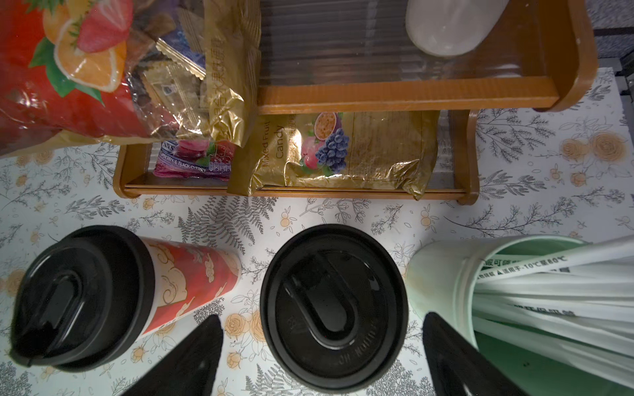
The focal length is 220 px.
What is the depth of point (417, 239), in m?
0.296
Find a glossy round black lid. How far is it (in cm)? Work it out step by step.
Pixel: (333, 299)
Edges: (260, 308), (407, 308)
Apparent size = 407 - 260 = 147 px
Real size: about 8.3 cm
Depth = focal length * real size / apparent size = 220 * 8.3 / 147 = 12.4 cm
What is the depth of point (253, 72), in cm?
16.6
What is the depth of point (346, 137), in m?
0.276
